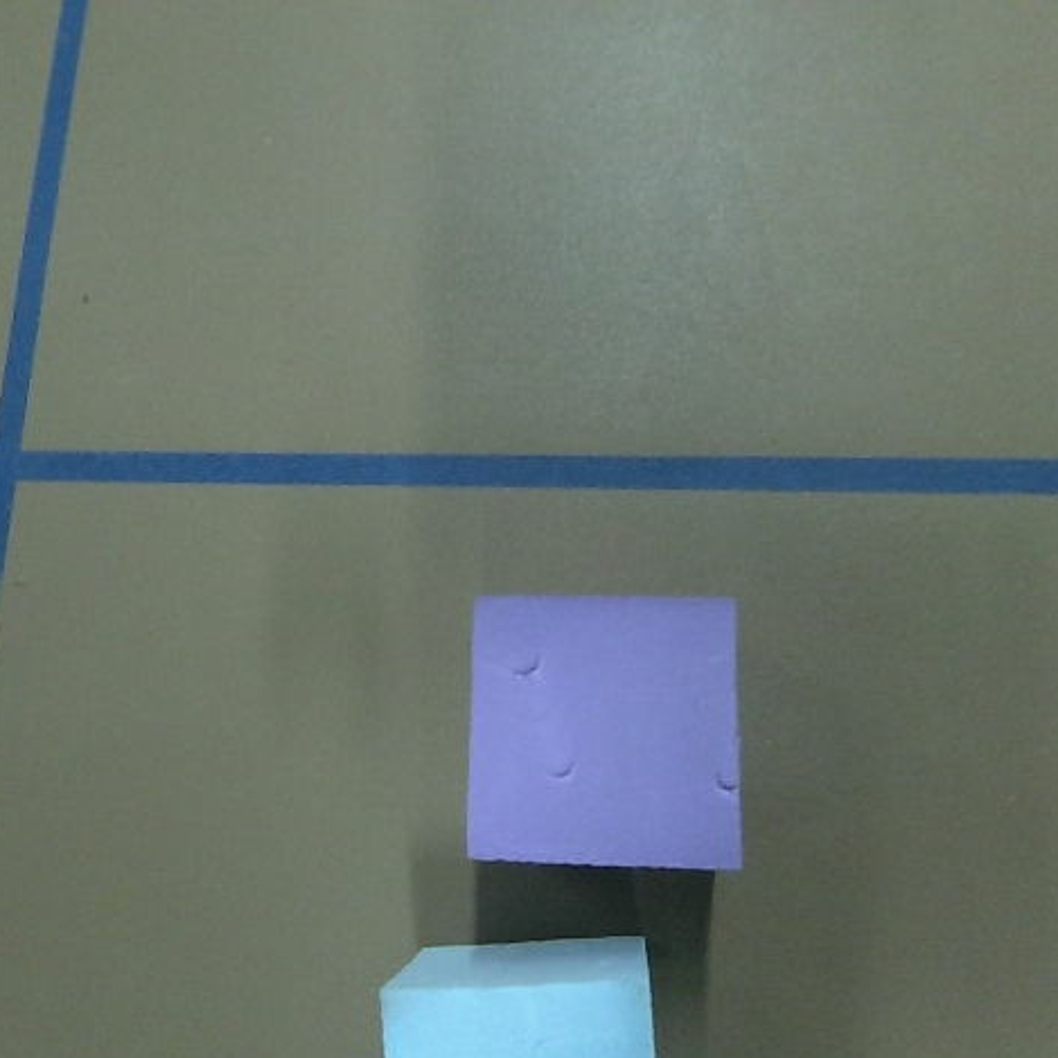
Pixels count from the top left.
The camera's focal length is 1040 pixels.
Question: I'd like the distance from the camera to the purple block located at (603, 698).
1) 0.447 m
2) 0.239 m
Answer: 2

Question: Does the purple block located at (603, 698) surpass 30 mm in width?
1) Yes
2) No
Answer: 1

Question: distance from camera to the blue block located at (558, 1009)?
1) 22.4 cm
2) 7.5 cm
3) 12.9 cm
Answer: 1

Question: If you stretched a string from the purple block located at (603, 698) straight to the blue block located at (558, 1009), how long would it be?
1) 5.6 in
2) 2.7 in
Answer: 2

